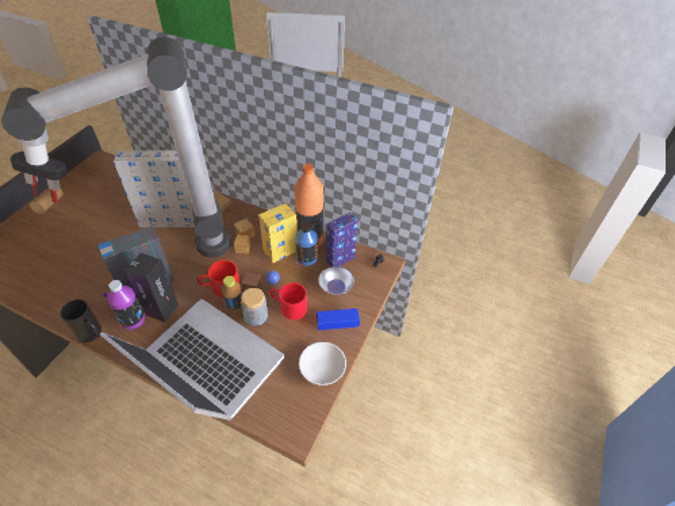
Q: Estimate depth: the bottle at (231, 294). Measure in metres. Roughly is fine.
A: About 1.3m.
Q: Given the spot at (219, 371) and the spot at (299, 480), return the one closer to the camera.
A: The spot at (219, 371).
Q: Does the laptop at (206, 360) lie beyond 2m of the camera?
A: No.
